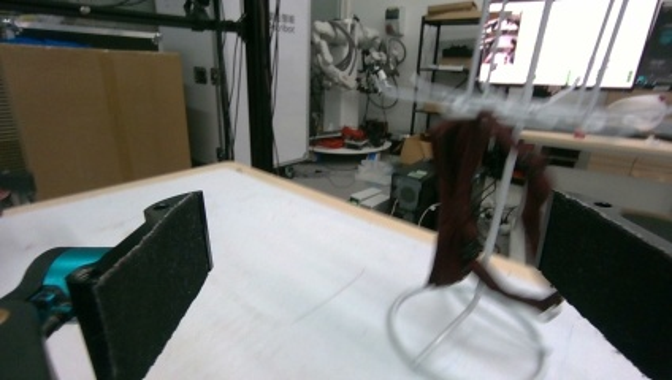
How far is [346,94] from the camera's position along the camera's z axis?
327.3 centimetres

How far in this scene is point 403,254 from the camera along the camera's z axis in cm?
44.3

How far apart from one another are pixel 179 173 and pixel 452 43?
306.7cm

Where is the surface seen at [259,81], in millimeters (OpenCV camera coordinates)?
(-317, -445, 1420)

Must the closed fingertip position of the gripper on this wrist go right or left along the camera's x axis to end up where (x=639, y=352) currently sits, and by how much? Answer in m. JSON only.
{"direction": "right", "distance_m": 0.051}

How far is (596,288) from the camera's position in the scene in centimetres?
7.6

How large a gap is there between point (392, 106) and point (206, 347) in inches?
139.76

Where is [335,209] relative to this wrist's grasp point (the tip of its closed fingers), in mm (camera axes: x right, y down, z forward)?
(-10, 27, 452)

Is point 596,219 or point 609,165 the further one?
point 609,165

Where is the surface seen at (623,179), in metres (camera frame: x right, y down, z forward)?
(1.238, -0.041, 1.471)

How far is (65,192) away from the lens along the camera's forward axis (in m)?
1.68

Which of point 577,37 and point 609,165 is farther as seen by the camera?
point 609,165

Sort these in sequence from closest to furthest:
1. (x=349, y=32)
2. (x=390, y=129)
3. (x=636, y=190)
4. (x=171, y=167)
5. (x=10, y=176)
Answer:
1. (x=10, y=176)
2. (x=636, y=190)
3. (x=171, y=167)
4. (x=349, y=32)
5. (x=390, y=129)

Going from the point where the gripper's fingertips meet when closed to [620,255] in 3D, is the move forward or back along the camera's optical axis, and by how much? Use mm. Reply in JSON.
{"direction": "back", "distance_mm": 41}

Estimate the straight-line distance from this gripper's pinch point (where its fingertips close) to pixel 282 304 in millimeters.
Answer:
264

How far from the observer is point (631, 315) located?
0.07 meters

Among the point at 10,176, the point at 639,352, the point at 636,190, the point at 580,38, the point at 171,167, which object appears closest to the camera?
the point at 639,352

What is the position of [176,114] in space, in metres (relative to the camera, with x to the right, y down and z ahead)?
(-0.923, -0.432, 1.989)

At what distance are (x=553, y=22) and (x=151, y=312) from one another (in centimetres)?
175.0

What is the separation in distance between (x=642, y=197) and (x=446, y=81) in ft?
6.85

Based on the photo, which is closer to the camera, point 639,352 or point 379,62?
point 639,352

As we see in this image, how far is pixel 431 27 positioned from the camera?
3.24m

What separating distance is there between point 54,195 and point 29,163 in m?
0.18

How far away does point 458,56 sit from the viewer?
9.712 ft

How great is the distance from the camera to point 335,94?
3.26 m

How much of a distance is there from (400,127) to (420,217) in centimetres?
205.9

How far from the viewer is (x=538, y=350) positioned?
298mm
